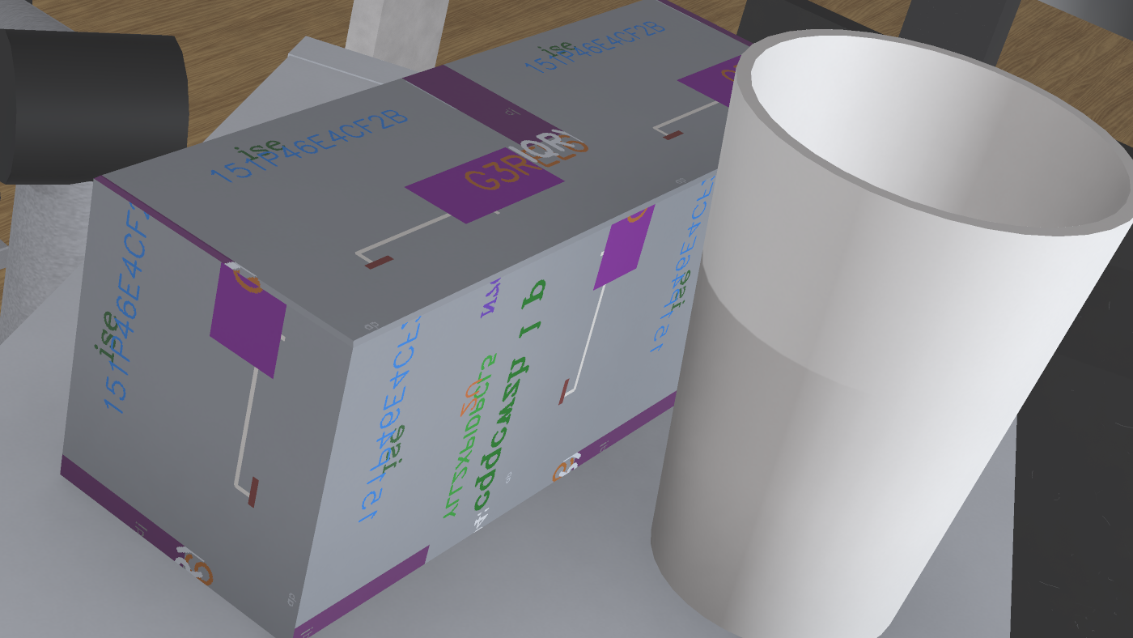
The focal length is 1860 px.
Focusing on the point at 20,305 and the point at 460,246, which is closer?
the point at 460,246

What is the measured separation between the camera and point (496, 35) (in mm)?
4295

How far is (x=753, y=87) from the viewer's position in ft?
1.238

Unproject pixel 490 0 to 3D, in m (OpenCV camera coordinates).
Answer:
(-0.183, -0.762, 4.459)

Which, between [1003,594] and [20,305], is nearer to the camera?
[1003,594]

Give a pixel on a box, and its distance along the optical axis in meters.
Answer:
[396, 308], 0.340 meters

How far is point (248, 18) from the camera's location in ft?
13.325

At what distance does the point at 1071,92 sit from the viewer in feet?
15.899

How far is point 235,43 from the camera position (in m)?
3.942

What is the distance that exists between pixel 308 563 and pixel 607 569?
8.1cm

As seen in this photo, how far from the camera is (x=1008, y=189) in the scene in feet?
1.315

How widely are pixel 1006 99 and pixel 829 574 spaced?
10.8 cm

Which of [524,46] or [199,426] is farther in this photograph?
[524,46]

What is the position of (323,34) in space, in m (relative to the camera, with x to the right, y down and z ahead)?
(-0.532, -0.623, 4.080)

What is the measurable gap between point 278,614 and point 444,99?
4.85 inches

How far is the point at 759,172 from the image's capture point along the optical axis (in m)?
0.351

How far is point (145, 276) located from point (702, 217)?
13.2cm

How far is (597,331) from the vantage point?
409 millimetres
